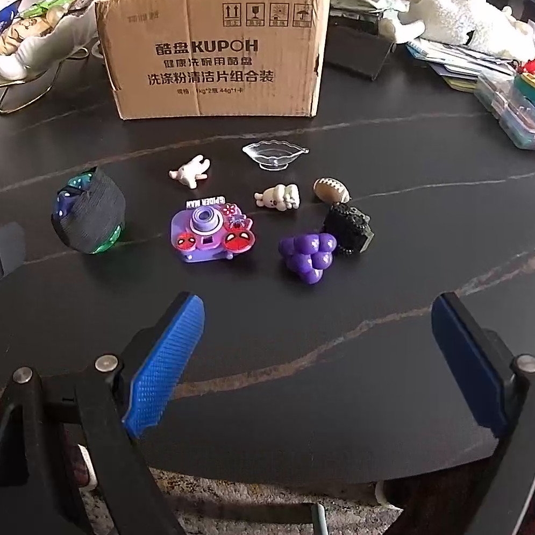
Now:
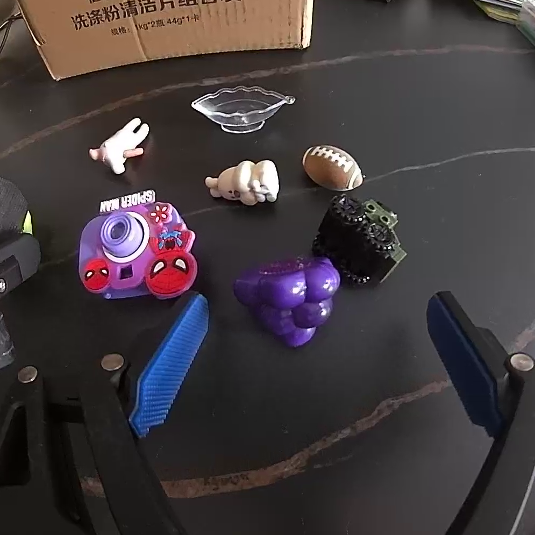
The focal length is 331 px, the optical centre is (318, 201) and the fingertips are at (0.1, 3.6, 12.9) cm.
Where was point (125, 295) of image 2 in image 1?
[198, 258]
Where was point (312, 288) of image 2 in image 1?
[322, 243]
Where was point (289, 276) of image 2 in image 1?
[310, 235]
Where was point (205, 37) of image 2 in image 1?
[245, 104]
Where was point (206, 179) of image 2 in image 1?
[255, 194]
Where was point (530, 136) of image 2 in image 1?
[473, 174]
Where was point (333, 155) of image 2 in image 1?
[332, 183]
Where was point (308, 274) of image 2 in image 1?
[320, 236]
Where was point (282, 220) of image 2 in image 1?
[299, 222]
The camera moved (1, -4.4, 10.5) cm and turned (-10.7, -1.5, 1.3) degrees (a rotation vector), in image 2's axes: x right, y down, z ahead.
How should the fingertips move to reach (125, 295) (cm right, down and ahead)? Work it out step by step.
Match in image 1: (198, 258)
Lens distortion: too large to triangulate
Depth ~ 12.6 cm
Right of the camera ~ -8.7 cm
Down from the camera ~ 4.2 cm
Offset = (right, down, depth) - fingertips = (-8.7, 4.2, 12.6) - (0.1, 3.6, 12.9) = (-8.8, 0.6, -0.3) cm
Between the fingers? no
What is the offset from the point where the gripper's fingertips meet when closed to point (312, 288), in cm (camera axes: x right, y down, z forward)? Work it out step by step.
Match in image 1: (322, 243)
Lens distortion: small
Without the rotation = (322, 243) rotated by (10.7, 1.5, -1.3) degrees = (331, 181)
Disparity in y = 181 - 288 = -107 px
Pixels from centre = 181 - 201 = -20 px
Depth = (focal length * move down - pixels from centre * move ahead) / disparity = (331 * (-4.4) - (-20) * 10.5) / (-107) = (-1456.4 - (-210)) / (-107) = -1246.4 / (-107) = 11.6 cm
Right of the camera = (x - centre x) * depth / focal length = (312 - 318) * 11.6 / 331 = -0.2 cm
Down from the camera = (y - centre y) * depth / focal length = (288 - 201) * 11.6 / 331 = 3.0 cm
Offset = (right, down, depth) - fingertips = (-0.2, 3.0, 11.6) - (0.1, 3.6, 12.9) = (-0.3, -0.6, -1.3) cm
Between the fingers? yes
